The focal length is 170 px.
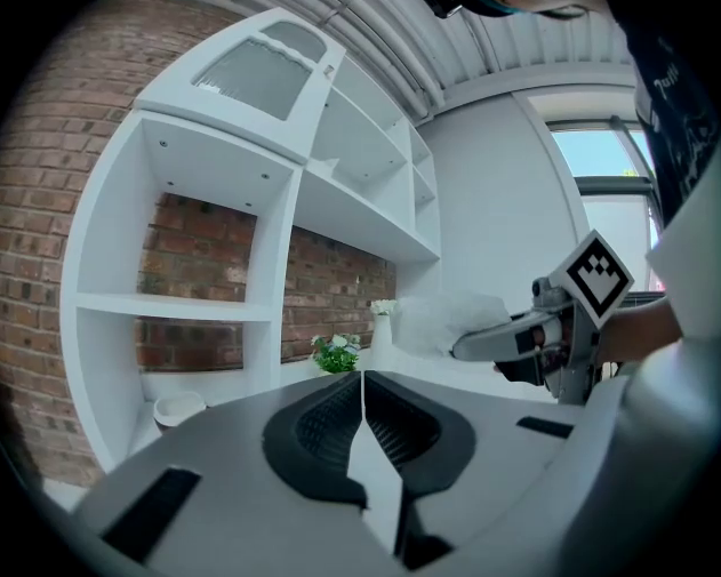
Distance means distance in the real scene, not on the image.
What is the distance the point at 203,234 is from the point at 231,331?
0.913 feet

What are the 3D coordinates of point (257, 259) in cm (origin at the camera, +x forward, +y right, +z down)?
(31.6, -20.8, -5.8)

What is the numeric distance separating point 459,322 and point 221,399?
1.548 feet

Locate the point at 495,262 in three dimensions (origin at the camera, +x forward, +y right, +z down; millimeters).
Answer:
(827, 765, -149)

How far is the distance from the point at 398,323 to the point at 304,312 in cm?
48.9

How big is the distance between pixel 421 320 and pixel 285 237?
21.4 centimetres

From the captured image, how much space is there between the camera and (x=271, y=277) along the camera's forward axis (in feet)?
0.77

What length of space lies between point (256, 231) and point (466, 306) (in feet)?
1.44

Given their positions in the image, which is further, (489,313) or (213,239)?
(213,239)

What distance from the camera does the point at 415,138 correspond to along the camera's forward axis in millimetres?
693

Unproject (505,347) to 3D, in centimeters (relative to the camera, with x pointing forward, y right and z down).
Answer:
(11.8, 12.4, 5.1)

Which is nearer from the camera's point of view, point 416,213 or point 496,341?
point 496,341

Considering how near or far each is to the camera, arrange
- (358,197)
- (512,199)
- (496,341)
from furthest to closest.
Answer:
(512,199) > (358,197) > (496,341)

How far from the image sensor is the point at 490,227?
0.85 meters

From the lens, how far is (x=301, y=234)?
582 mm

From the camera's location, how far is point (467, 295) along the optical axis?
0.525 feet

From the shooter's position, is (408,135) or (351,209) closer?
(351,209)

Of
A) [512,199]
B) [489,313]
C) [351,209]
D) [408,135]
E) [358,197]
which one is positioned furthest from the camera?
[512,199]

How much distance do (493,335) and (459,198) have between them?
3.911 ft

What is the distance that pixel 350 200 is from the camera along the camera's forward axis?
357 millimetres

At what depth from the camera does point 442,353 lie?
0.15 meters

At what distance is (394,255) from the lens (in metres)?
0.76

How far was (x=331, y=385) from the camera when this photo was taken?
85 millimetres
